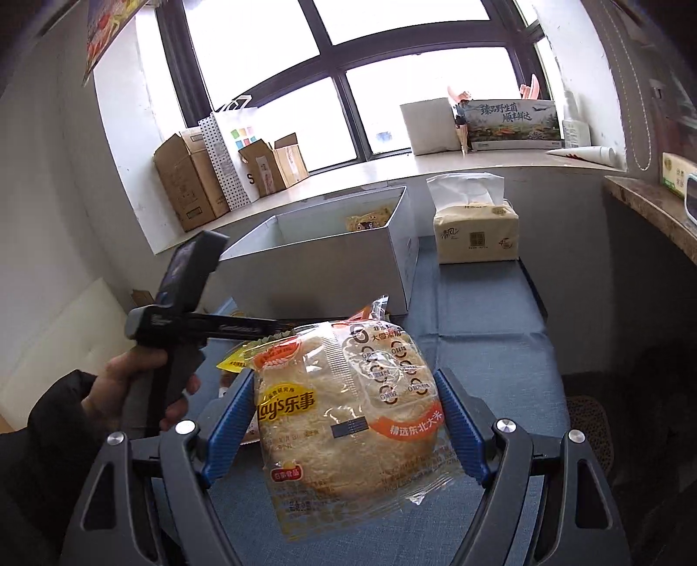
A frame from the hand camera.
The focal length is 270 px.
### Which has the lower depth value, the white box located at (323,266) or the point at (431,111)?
white box located at (323,266)

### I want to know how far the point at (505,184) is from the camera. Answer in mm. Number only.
399

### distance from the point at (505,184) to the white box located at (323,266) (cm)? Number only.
38

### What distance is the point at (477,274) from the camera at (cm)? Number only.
36

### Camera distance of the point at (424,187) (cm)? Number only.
46

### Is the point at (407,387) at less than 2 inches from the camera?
No

